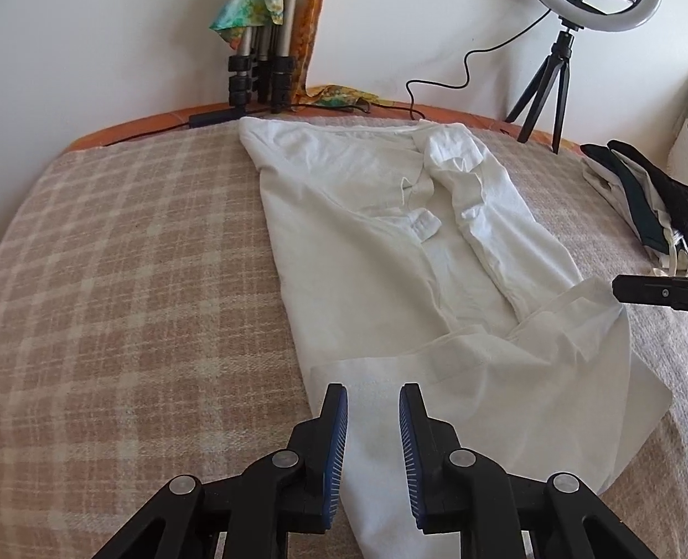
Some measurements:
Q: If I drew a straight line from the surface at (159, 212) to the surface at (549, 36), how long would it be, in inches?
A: That's roughly 23.5 inches.
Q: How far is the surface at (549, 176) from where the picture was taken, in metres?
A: It's about 0.368 metres away.
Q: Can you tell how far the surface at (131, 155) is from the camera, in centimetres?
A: Depth: 29.2 centimetres.
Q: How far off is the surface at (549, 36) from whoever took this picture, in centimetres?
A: The surface at (549, 36) sits about 37.0 centimetres away.
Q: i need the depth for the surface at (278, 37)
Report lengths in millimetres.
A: Somewhere near 304 millimetres.
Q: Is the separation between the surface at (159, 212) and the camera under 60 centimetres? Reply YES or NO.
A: YES
